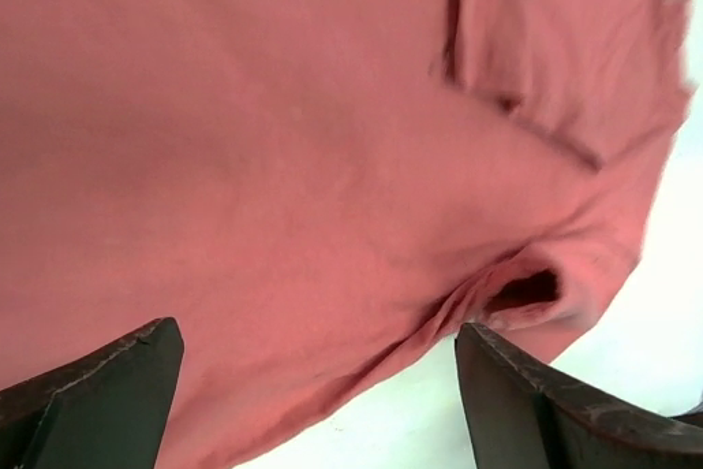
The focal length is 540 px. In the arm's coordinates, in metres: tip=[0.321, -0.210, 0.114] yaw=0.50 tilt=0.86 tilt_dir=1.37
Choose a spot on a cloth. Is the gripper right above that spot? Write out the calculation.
Cloth: pixel (234, 138)
Going straight down, the gripper lands at: (184, 264)
Gap right in the picture ≈ 0.025 m
Gap up in the picture ≈ 0.051 m
Picture right, in the arm's axes = (cos(yaw), sin(yaw)) = (cos(0.50), sin(0.50)) = (0.878, 0.479)
Picture up, in the arm's axes = (-sin(yaw), cos(yaw)) = (-0.479, 0.878)
Move = gap right × picture right + gap up × picture up = 0.025 × (0.878, 0.479) + 0.051 × (-0.479, 0.878) = (-0.002, 0.057) m
New position = tip + move = (0.321, -0.210) + (-0.002, 0.057) = (0.319, -0.153) m
Length of the move = √((-0.002)² + 0.057²) = 0.057 m
Lined up (within 0.02 m)? 0.057 ≥ 0.02, so no
